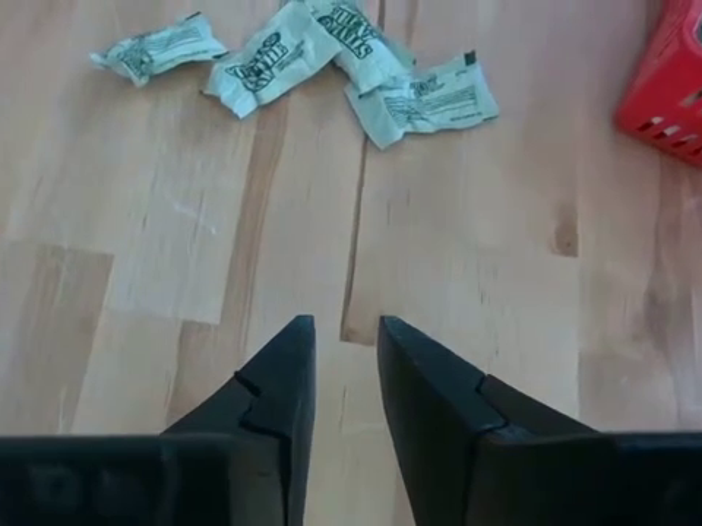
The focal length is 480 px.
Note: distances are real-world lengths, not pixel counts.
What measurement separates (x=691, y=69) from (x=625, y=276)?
74 mm

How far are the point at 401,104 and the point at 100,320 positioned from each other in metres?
0.140

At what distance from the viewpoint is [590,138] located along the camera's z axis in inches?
8.01

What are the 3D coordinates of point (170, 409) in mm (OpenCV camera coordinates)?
(-62, 51, 160)

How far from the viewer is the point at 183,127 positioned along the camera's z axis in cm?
18.6

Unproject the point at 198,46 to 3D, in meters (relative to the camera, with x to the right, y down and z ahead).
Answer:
(-0.061, -0.087, 0.186)

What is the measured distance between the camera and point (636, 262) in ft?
0.628

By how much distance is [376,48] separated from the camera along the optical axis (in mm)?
187

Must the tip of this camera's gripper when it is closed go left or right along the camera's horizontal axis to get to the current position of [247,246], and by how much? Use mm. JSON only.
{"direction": "left", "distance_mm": 40}

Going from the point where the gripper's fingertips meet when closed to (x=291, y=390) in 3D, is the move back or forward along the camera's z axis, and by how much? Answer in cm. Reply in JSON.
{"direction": "back", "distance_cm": 4.0}

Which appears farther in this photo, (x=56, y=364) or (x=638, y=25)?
(x=638, y=25)

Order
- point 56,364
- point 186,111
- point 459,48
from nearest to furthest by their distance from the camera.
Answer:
point 56,364 < point 186,111 < point 459,48

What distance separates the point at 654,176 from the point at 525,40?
78 millimetres

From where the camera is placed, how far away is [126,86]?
0.616 ft

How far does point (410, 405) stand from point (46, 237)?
15.6 cm

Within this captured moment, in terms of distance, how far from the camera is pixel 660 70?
6.55 inches

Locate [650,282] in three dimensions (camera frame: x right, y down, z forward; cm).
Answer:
(11.3, 0.7, 19.0)

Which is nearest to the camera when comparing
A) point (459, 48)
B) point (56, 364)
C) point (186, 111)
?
point (56, 364)

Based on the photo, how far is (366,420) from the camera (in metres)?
0.166

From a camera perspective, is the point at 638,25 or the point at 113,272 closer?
the point at 113,272

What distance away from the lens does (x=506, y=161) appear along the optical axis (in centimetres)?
19.7

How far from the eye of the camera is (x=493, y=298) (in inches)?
7.15

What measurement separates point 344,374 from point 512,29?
0.542ft

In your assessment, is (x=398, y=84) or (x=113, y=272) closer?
(x=113, y=272)

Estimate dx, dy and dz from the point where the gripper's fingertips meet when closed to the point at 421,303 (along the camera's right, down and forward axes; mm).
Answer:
(24, -3, 69)

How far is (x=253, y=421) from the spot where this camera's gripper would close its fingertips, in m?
0.051

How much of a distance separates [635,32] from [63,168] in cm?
25.0
